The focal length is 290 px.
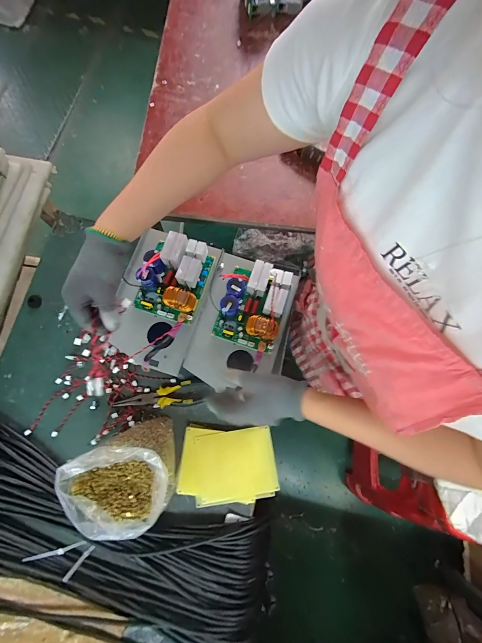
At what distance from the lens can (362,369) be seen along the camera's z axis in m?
0.294

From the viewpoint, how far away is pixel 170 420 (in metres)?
0.610

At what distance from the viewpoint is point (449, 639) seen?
1018 millimetres

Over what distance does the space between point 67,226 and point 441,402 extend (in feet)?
2.599

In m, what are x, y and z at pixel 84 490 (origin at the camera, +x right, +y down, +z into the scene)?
(-0.267, 0.289, 0.502)

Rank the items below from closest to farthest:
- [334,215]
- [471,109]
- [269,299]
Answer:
[471,109] → [334,215] → [269,299]

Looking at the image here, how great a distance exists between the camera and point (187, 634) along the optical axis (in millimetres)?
520

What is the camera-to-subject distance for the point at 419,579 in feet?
3.832

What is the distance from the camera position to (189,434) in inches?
23.67

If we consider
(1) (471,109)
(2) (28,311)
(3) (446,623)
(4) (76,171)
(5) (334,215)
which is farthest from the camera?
(4) (76,171)

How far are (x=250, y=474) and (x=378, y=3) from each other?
651 millimetres

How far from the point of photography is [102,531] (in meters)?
0.445

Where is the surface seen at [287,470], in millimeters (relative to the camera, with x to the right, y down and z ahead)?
(207, 662, 1309)

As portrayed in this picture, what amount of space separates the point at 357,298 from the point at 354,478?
1235 millimetres

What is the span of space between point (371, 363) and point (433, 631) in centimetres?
159.2

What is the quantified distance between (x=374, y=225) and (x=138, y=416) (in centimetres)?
57.0

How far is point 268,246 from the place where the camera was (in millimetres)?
1101

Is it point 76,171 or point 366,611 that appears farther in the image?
point 76,171

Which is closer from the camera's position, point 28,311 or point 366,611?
point 28,311

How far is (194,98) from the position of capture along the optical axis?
736mm

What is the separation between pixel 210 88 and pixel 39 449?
0.936 m

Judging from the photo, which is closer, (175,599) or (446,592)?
(175,599)

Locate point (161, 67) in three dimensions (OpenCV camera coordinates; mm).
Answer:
(-204, -647, 748)
